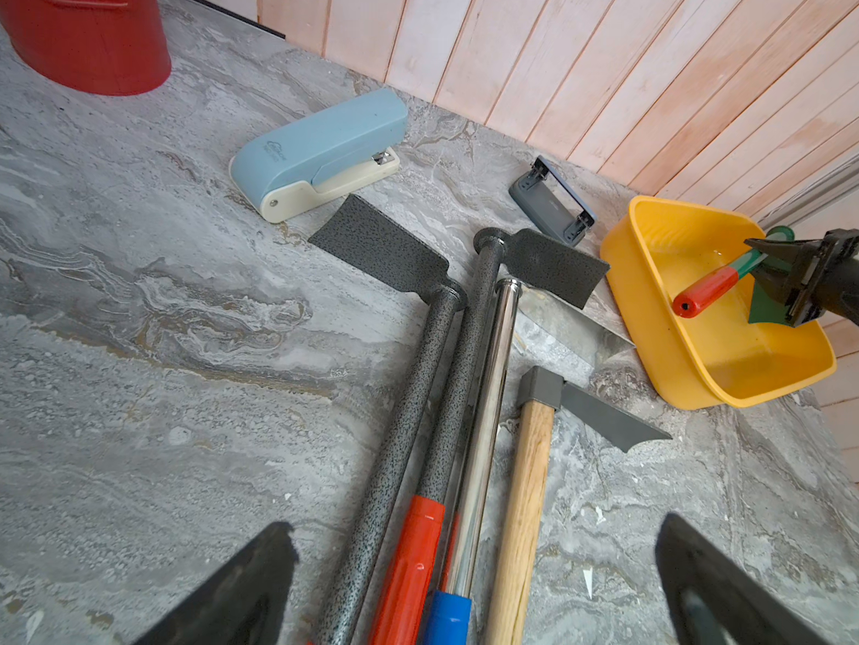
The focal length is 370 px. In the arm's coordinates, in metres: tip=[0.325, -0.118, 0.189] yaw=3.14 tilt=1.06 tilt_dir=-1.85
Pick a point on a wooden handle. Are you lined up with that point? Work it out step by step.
Wooden handle: pixel (510, 591)
Where the gripper would land if it went straight down: (360, 544)
Offset right in the image ~ 0.102 m
Offset up in the image ~ -0.025 m
Image right, in the arm's axes = (cos(yaw), sin(yaw)) = (cos(3.14), sin(3.14)) = (-1.000, 0.002)
Image up, in the arm's axes = (-sin(yaw), cos(yaw)) = (-0.002, -1.000)
Move = offset right * image right + offset up * image up = 0.102 * (-1.000, 0.002) + (-0.025) * (-0.002, -1.000) = (-0.102, 0.025) m
Goal = tip + move = (0.325, -0.118) + (-0.102, 0.025) = (0.223, -0.093) m
Distance to move = sqrt((-0.102)**2 + 0.025**2) = 0.105 m
Lined up (within 0.02 m)? 0.105 >= 0.02, so no
